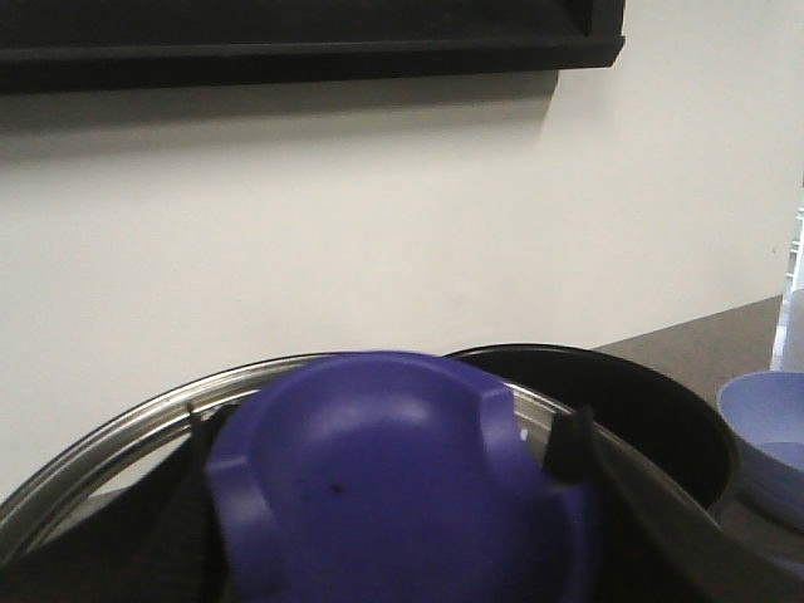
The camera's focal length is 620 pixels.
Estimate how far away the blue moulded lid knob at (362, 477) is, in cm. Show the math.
Physical size ≈ 4.9 cm
Endpoints: (209, 477), (548, 477)
Size in pixels = 548 - 209 = 339 px
Depth = focal length · physical size / size in pixels = 620 · 4.9 / 339 = 9.0 cm
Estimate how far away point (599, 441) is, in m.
0.095
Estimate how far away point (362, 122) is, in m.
0.490
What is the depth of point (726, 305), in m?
0.743
